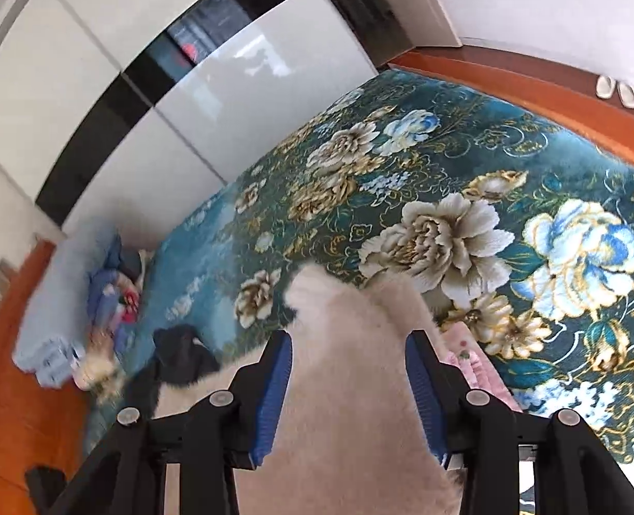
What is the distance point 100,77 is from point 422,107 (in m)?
1.581

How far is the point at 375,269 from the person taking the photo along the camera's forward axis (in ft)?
1.803

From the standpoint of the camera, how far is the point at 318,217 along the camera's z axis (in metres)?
0.761

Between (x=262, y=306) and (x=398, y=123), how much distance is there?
0.608 meters

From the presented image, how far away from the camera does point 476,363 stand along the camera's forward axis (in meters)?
0.308

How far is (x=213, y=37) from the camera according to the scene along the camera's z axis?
48.07 inches

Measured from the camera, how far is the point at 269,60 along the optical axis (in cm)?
134.2

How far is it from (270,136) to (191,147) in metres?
0.428

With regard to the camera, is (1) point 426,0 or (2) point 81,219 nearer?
(2) point 81,219

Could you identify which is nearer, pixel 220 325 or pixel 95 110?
pixel 220 325

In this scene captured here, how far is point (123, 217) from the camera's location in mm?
1645

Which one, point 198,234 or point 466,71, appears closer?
point 466,71

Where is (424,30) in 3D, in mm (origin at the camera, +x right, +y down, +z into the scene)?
(897, -2000, 2147)

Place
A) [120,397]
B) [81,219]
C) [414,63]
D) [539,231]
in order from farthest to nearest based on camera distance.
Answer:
[81,219], [414,63], [120,397], [539,231]

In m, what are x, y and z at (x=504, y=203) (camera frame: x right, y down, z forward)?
(0.302, -0.088, 0.444)

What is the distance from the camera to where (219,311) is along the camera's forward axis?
2.610 ft

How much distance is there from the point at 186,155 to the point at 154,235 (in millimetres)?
546

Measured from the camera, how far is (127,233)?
5.599 feet

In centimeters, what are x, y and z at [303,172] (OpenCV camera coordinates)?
(-4.6, -26.7, 98.0)

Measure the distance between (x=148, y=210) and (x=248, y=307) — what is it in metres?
1.312

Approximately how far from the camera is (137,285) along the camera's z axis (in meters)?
1.330

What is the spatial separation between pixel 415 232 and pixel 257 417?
0.507m

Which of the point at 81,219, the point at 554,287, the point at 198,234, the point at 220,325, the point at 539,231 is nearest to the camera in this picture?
the point at 554,287
